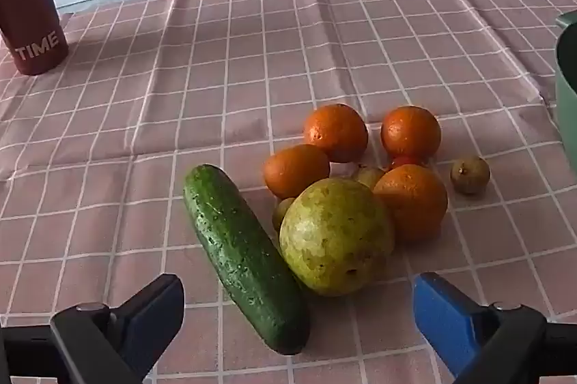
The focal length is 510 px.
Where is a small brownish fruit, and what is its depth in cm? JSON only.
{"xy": [471, 175], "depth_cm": 33.0}
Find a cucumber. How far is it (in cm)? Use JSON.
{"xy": [244, 256], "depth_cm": 28.1}
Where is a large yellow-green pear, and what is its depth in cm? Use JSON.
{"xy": [336, 235], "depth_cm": 25.9}
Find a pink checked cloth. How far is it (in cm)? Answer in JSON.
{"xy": [159, 61], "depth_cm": 52.1}
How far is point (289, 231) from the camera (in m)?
0.28
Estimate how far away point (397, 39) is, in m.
0.50
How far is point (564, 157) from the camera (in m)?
0.36
